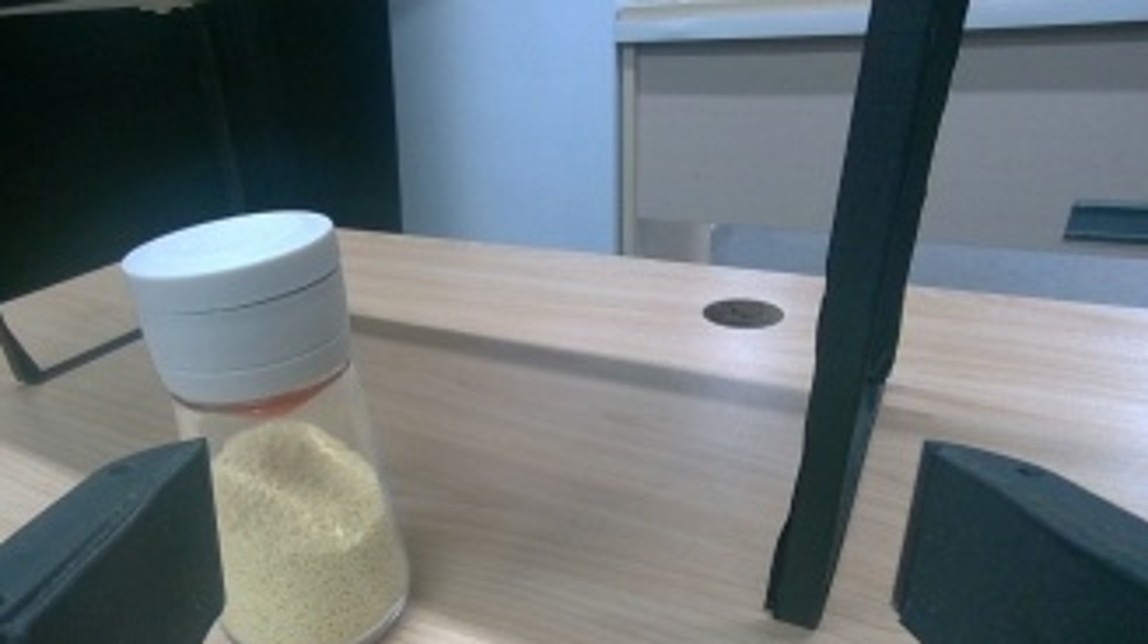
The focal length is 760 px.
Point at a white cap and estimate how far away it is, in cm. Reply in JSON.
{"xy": [236, 278], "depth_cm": 23.3}
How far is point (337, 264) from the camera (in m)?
0.259
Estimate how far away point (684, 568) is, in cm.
35.1
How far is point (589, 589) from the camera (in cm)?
34.2
